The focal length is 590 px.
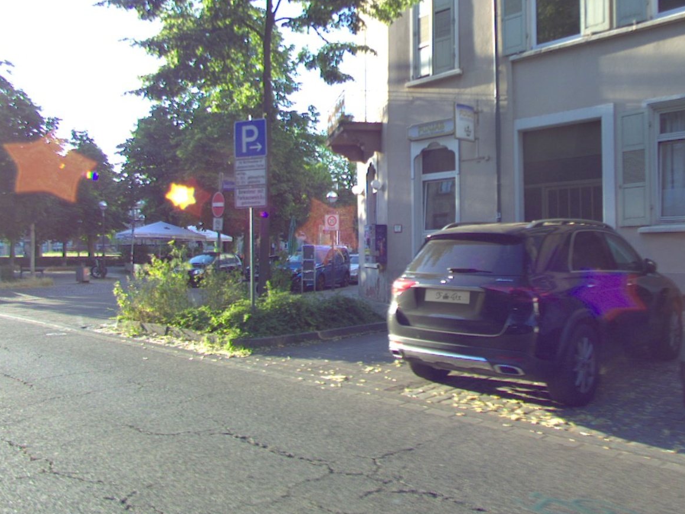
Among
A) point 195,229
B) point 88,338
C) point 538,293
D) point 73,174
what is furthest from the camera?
point 73,174

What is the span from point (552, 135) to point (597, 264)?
723cm

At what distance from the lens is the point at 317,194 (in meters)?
35.3

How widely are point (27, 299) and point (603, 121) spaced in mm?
18619

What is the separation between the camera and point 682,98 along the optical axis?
10.4m

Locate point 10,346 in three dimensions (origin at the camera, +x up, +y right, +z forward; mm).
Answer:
(-1393, -5313, 10016)

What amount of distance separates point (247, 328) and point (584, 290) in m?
5.45

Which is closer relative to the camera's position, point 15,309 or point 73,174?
point 15,309

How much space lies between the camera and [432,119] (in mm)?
14436

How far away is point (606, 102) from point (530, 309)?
8111 mm

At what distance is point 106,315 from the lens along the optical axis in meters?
14.9

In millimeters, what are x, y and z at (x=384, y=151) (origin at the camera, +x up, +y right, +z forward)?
(2758, 1159, 15729)

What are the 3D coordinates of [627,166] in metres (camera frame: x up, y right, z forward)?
(1.70, 5.56, 11.05)

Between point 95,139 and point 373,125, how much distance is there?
47.7 meters

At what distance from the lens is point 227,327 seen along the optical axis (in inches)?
378

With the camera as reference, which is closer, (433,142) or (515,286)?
(515,286)

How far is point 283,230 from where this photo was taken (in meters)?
49.3

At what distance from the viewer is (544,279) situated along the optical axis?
203 inches

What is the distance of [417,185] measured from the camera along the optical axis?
14941 millimetres

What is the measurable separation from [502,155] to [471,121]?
1.13m

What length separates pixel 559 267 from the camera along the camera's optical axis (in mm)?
5473

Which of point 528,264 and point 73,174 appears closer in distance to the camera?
point 528,264

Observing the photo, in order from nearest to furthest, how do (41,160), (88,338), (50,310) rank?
(88,338), (50,310), (41,160)
